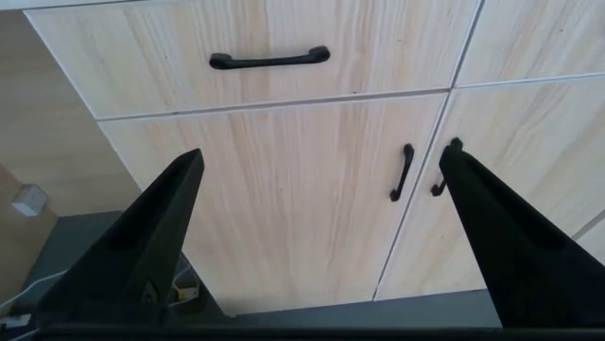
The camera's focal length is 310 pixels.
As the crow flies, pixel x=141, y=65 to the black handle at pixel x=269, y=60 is 15 centimetres.
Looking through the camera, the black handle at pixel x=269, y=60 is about 35 centimetres away.
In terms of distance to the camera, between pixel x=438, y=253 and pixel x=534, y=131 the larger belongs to pixel x=438, y=253.
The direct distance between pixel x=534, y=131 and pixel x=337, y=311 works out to 73 centimetres.
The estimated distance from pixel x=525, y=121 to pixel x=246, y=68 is 43 centimetres.
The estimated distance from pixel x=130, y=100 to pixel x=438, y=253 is 75 centimetres.
